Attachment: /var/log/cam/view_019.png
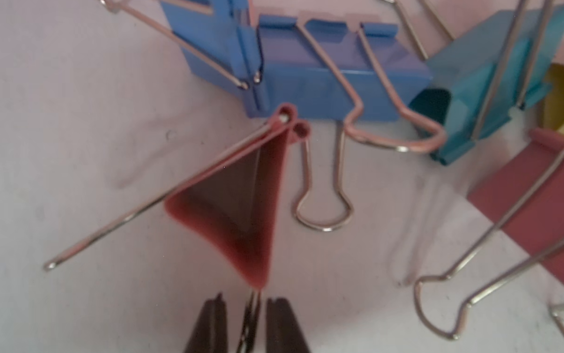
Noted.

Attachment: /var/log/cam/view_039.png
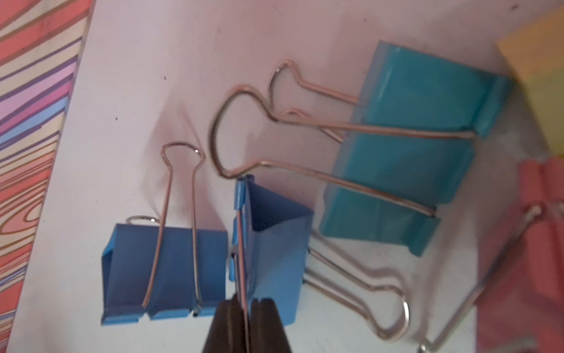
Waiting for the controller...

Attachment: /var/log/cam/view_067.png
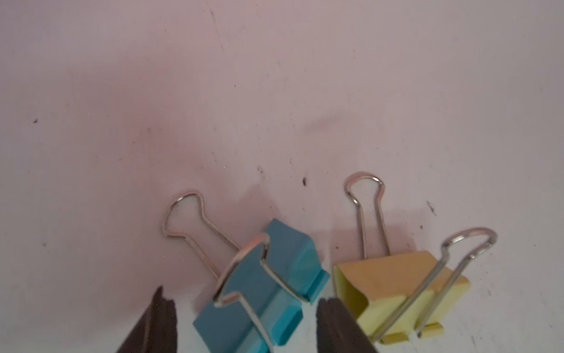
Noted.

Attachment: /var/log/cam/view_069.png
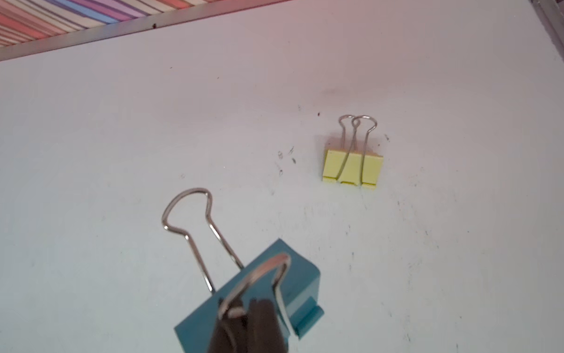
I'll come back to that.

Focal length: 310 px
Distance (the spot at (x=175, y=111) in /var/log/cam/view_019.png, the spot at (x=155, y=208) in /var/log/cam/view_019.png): 3.2 cm.
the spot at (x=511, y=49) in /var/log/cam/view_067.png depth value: 21.3 cm.
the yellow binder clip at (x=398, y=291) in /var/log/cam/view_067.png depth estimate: 13.2 cm.
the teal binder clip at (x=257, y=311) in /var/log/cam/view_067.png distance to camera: 11.8 cm.
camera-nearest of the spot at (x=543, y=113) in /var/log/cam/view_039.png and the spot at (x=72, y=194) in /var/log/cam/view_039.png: The spot at (x=543, y=113) in /var/log/cam/view_039.png.
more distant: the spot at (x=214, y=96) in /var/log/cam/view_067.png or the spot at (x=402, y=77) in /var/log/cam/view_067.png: The spot at (x=402, y=77) in /var/log/cam/view_067.png.
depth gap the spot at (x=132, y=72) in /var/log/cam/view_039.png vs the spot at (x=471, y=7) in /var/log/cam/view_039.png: 9.4 cm.
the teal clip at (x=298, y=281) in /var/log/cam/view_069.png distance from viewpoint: 11.9 cm.
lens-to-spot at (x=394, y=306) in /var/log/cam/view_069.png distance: 29.9 cm.
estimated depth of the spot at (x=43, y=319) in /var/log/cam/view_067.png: 11.2 cm.
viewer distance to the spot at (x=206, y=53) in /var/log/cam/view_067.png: 14.4 cm.
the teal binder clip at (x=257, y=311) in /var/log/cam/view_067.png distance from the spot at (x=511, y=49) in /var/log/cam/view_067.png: 22.3 cm.
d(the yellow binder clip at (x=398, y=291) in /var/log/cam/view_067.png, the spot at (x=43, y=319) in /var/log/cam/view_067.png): 13.2 cm.
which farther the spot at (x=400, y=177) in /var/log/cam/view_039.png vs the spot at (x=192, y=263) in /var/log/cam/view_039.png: The spot at (x=192, y=263) in /var/log/cam/view_039.png.
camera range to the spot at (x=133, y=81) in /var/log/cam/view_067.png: 13.1 cm.
